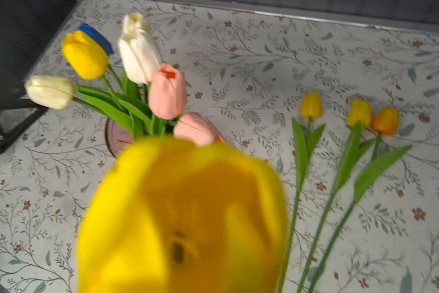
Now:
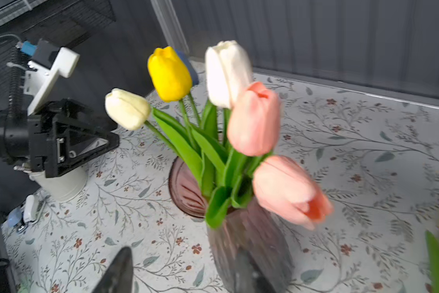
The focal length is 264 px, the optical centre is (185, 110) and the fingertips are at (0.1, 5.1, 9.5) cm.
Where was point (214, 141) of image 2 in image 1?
[137, 101]
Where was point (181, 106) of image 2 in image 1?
[103, 80]
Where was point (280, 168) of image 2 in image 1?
[191, 124]
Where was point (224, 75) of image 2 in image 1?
[137, 60]
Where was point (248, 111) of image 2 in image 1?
[162, 90]
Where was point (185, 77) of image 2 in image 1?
[102, 57]
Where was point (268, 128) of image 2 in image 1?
[179, 99]
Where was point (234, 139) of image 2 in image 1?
[155, 111]
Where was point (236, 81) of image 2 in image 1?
[148, 64]
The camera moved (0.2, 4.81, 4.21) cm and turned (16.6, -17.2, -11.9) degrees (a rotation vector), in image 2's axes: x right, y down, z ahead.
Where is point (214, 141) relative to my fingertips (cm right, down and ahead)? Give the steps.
In image 1: (137, 101)
Lens distortion: small, but non-square pixels can throw off triangulation
Estimated depth: about 25.1 cm
Right of the camera: about 2.7 cm
Down from the camera: about 2.7 cm
Offset = (right, down, depth) - fingertips = (2.7, 2.7, 25.1) - (0.1, 5.1, 9.5) = (2.6, -2.4, 15.6) cm
Between the fingers? no
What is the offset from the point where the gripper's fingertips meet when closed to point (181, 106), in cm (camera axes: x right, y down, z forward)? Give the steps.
In image 1: (103, 80)
Lens distortion: small
With the camera's turn undone = (103, 80) rotated by (-16.6, 17.2, 11.9) degrees = (184, 149)
Shift in y = 149 - 106 = 43 px
Pixels from centre = 149 - 110 = 39 px
Depth = (focal length * move down - pixels from centre * move ahead) / shift = (264 * 4.81 - 39 * 4.21) / 43 = (1269.84 - 164.19) / 43 = 1105.65 / 43 = 25.7 cm
Right of the camera = (x - centre x) * depth / focal length = (181 - 185) * 25.7 / 264 = -0.4 cm
Down from the camera = (y - centre y) * depth / focal length = (106 - 110) * 25.7 / 264 = -0.4 cm
Offset = (right, down, depth) - fingertips = (-0.4, -0.4, 25.7) - (0.1, 5.1, 9.5) = (-0.5, -5.5, 16.2) cm
Between the fingers? no
